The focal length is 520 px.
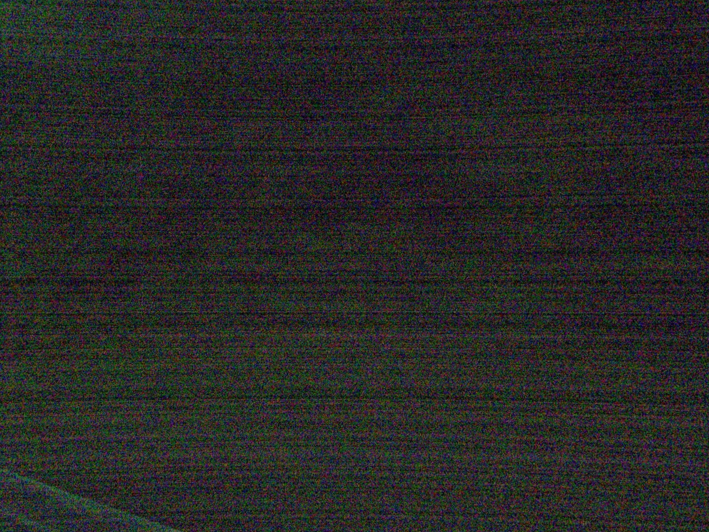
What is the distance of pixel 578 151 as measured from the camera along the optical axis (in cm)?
791

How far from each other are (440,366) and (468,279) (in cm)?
136

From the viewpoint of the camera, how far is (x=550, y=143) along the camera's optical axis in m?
5.95

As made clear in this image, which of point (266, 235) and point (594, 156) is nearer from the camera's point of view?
point (594, 156)

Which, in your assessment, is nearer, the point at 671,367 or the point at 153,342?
the point at 671,367

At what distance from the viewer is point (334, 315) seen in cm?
804

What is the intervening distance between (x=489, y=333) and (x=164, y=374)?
519cm

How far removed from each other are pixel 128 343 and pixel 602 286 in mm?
8495

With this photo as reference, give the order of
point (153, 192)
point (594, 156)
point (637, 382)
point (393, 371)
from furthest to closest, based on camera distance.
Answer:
point (153, 192)
point (594, 156)
point (393, 371)
point (637, 382)

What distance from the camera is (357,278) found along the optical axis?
7949 mm

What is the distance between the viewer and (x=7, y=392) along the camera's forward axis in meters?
7.52

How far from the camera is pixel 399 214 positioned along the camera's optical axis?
765cm

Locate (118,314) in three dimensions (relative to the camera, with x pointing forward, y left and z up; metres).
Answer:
(11.11, 5.28, -1.04)

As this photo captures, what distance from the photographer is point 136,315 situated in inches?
418

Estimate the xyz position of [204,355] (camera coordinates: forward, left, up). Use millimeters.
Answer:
(8484, 2523, -1449)

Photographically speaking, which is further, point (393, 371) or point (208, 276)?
point (208, 276)

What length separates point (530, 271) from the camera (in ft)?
23.0

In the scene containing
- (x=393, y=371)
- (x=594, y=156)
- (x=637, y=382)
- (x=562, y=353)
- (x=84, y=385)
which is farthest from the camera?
(x=84, y=385)

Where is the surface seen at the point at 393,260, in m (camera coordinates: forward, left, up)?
(7.48, -0.54, 0.07)

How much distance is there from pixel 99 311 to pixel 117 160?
10.7 ft

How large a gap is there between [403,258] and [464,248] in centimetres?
99

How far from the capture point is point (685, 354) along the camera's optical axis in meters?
5.85

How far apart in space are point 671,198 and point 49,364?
11431 mm
